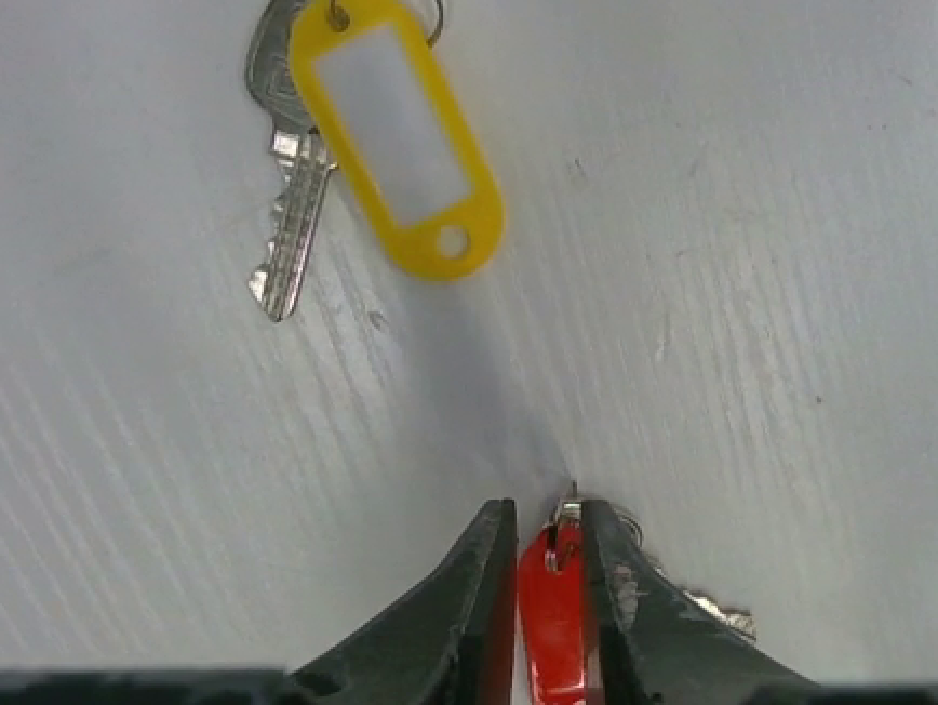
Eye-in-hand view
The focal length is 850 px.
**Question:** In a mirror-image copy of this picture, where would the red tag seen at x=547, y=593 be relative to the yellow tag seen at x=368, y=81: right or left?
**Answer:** Left.

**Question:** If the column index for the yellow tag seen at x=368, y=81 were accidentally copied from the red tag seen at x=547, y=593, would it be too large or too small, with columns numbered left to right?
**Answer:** Too large.

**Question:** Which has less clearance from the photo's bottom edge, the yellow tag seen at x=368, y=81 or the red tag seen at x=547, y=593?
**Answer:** The red tag.

